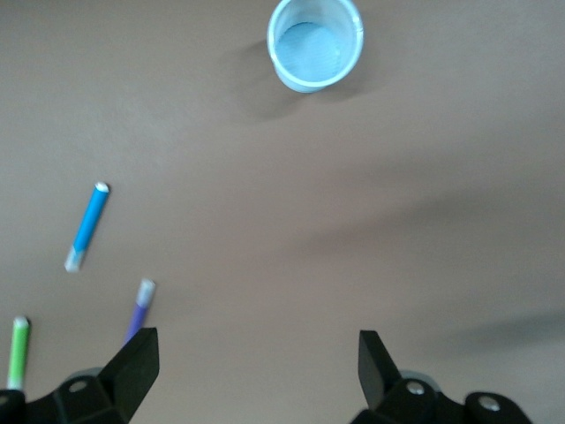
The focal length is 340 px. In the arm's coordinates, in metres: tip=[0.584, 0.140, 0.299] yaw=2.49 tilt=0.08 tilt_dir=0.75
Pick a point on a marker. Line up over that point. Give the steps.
Marker: at (101, 192)
Where the gripper would land: (277, 213)
Error right in the picture ≈ -0.231 m
Error up in the picture ≈ 0.034 m
Picture right, in the arm's axes = (cos(yaw), sin(yaw)) = (cos(2.49), sin(2.49)) = (-0.795, 0.606)
Picture up, in the arm's axes = (-sin(yaw), cos(yaw)) = (-0.606, -0.795)
Move = error right · picture right + error up · picture up = -0.231 · (-0.795, 0.606) + 0.034 · (-0.606, -0.795) = (0.163, -0.167) m
Target = tip + move = (0.584, 0.140) + (0.163, -0.167) = (0.747, -0.027) m
Distance to move = √(0.163² + (-0.167)²) = 0.233 m
Lined up already (within 0.02 m)? 0.233 ≥ 0.02, so no
